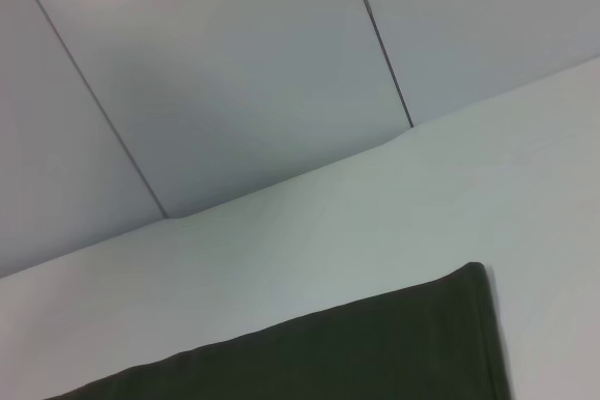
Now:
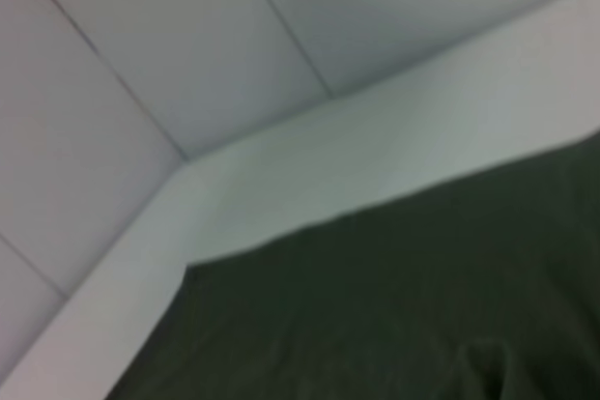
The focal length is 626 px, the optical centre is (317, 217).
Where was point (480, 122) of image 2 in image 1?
[333, 253]
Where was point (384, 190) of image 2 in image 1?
[230, 324]
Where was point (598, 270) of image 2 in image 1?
out of view
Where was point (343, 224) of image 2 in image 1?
[180, 366]
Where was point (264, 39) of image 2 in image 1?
[93, 151]
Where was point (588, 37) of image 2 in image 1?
[431, 175]
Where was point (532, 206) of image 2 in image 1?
[399, 349]
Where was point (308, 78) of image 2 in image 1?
[141, 195]
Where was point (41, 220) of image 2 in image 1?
out of view
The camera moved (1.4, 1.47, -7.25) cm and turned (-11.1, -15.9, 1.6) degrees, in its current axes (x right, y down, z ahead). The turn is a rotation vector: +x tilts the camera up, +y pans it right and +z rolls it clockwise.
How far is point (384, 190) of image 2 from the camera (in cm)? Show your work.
Same point in image 1: (230, 324)
Lens distortion: small
Corrected for the turn = (230, 324) rotated by (11.1, 15.9, -1.6) degrees = (407, 201)
Disparity in x = 407 - 384 = 23 px
Pixels from centre = 407 - 317 = 90 px
Depth = (focal length · move right - pixels from centre · move ahead) / disparity = (626 · 1.4 - 90 · (-7.25)) / 23 = (876.4 - (-652.5)) / 23 = 1528.9 / 23 = 66.5 cm
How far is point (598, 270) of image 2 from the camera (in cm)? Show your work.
Same point in image 1: out of view, so can't triangulate
Estimated depth ≈ 41.1 cm
